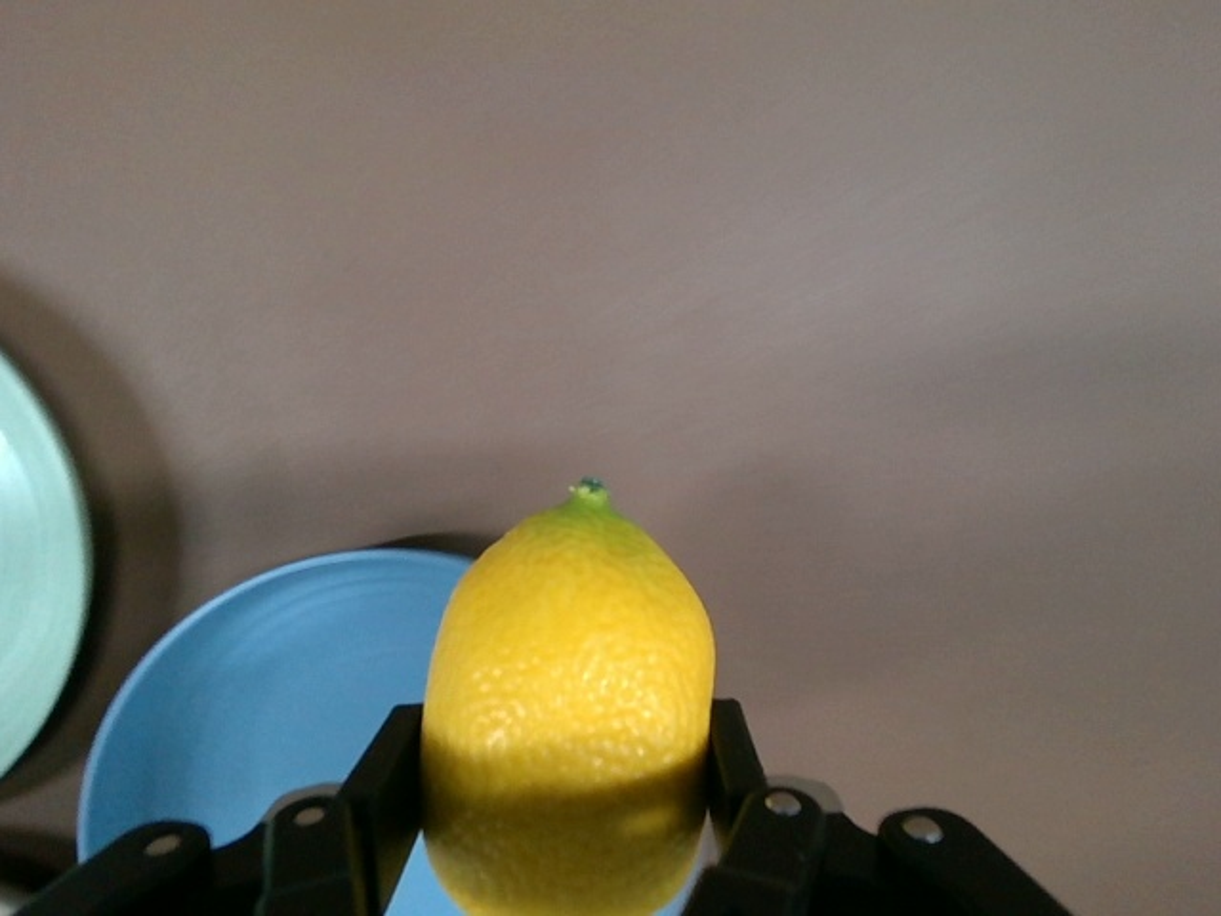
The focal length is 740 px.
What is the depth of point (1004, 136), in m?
0.257
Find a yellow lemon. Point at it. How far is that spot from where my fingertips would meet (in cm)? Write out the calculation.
Where the fingertips would meet: pixel (566, 730), depth ≈ 16.4 cm
Yellow lemon: pixel (567, 689), depth ≈ 12.8 cm
Forward = object depth - fingertip depth = 12.8 - 16.4 = -3.6 cm
Right of the fingertips ≈ 0.3 cm
Down from the fingertips ≈ -2.0 cm
Total distance = sqrt(forward^2 + right^2 + down^2) = sqrt((-3.6)^2 + 0.3^2 + (-2.0)^2) = 4.1 cm
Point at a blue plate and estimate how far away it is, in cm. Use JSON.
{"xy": [269, 708], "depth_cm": 25.0}
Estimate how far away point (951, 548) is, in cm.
26.9
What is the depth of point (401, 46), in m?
0.243
